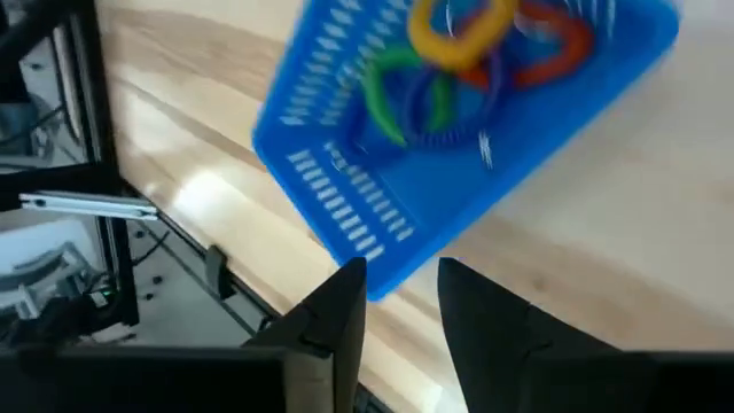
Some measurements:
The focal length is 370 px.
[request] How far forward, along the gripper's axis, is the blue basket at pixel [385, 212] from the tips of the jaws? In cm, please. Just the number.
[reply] 10.7
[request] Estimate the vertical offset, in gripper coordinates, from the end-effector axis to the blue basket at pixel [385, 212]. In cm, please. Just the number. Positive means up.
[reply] -2.3
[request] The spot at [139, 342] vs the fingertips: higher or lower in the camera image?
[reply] lower
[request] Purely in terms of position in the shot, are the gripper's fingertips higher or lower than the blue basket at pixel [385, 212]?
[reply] lower
